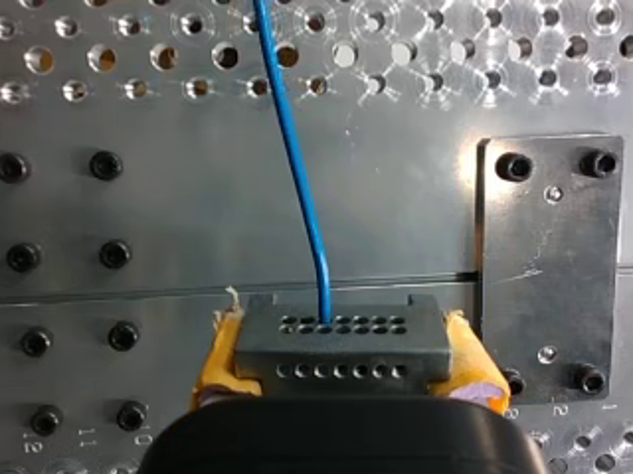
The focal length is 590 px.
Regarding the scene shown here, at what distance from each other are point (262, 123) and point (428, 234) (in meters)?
0.071

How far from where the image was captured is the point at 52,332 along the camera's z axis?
0.214 m

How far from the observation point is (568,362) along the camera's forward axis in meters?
0.221

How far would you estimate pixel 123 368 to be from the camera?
0.217 m

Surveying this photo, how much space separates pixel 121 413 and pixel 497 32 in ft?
0.621

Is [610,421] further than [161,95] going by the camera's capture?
Yes

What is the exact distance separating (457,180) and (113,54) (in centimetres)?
12.4

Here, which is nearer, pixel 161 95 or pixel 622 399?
pixel 161 95

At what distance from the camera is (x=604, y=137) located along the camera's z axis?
207mm

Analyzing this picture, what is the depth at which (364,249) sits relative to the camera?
214 millimetres

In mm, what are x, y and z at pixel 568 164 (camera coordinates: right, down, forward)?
(88, -25, 208)

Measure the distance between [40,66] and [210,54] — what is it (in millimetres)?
55

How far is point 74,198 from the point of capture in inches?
8.12

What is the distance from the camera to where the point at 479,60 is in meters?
0.205

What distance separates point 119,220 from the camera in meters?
0.208

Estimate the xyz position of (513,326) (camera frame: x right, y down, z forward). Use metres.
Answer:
(0.073, 0.033, 0.217)
